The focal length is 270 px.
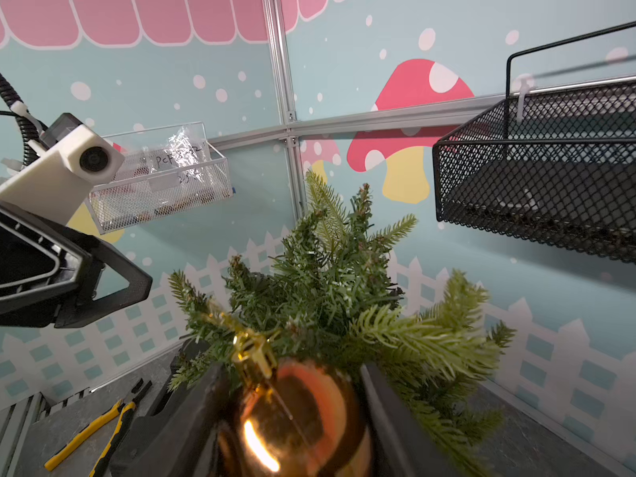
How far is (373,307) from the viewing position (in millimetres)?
126

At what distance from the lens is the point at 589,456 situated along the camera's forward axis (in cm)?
40.3

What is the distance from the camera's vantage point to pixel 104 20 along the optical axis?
0.47 meters

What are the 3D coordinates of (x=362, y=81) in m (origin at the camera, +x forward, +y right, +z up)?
(0.537, 0.087, 0.295)

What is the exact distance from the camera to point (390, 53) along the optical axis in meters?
0.47

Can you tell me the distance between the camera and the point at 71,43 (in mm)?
449

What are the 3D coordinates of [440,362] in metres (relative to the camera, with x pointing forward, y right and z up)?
(0.107, 0.046, -0.044)

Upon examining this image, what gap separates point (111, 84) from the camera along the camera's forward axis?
497 millimetres

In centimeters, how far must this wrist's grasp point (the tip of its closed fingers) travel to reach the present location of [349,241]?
9.5

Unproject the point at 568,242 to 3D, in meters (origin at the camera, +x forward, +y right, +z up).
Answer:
(0.223, 0.192, -0.002)

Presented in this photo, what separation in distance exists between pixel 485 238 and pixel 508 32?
10.39 inches

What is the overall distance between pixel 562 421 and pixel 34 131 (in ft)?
2.38

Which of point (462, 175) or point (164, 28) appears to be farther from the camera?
point (164, 28)

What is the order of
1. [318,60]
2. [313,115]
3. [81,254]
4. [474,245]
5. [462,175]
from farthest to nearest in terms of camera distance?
1. [313,115]
2. [318,60]
3. [474,245]
4. [462,175]
5. [81,254]

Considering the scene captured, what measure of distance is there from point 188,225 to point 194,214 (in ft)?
0.10

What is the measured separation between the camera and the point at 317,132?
2.099 ft

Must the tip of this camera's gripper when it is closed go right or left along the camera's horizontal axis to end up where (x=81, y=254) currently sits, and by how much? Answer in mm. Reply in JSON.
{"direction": "left", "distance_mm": 130}

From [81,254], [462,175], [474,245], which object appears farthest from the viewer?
[474,245]

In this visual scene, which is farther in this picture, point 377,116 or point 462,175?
point 377,116

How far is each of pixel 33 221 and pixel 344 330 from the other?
187mm

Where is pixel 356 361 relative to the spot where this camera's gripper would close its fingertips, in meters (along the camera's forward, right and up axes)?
(0.037, 0.021, -0.007)

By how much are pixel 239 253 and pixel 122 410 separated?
16.22 inches

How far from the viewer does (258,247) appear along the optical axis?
0.80 metres

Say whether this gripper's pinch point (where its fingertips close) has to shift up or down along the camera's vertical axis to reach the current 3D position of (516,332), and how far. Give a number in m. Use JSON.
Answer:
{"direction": "down", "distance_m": 0.091}

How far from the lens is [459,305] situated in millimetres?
112

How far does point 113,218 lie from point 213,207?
260 millimetres
